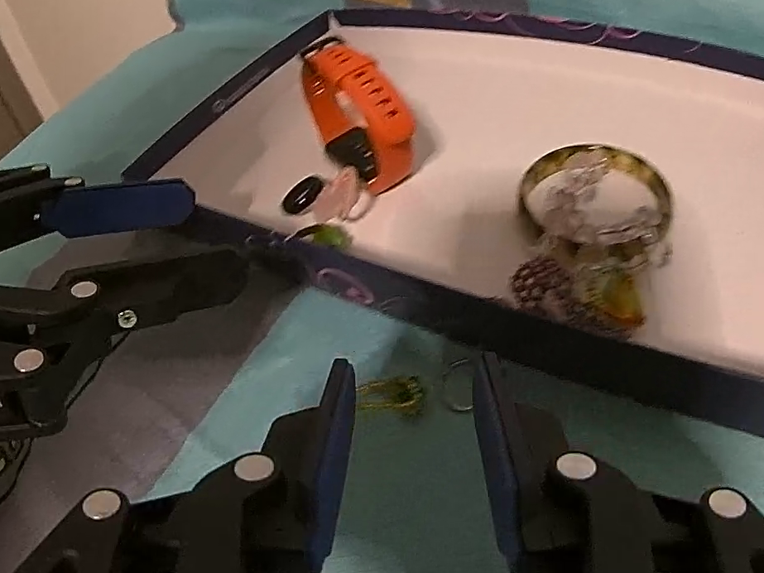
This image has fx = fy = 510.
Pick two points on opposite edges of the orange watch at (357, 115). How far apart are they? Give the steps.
Actual size ≈ 6.8 cm
Edge pixels: (307, 48), (404, 179)
Size in the image = √((404 − 307)² + (179 − 48)²) = 163 px
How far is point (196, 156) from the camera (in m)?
0.256
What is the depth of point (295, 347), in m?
0.176
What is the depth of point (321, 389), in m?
0.163
